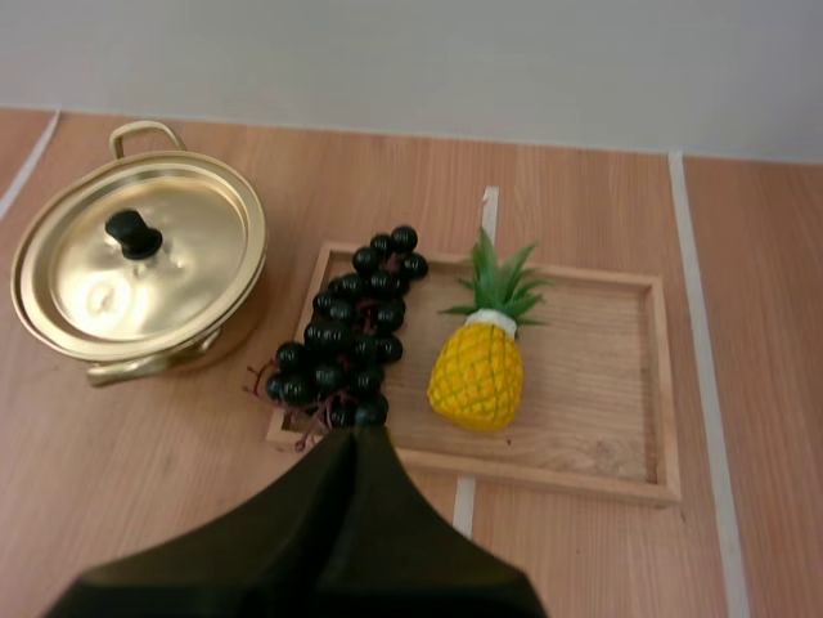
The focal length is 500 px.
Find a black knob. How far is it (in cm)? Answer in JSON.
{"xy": [138, 238], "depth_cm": 32.0}
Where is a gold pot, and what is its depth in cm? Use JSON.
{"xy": [138, 267], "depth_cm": 32.8}
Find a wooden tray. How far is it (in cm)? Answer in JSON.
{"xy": [593, 428], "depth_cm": 33.5}
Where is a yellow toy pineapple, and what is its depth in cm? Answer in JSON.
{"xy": [476, 385], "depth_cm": 29.3}
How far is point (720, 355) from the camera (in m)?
0.36
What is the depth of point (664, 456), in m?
0.31
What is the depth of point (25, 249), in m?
0.34
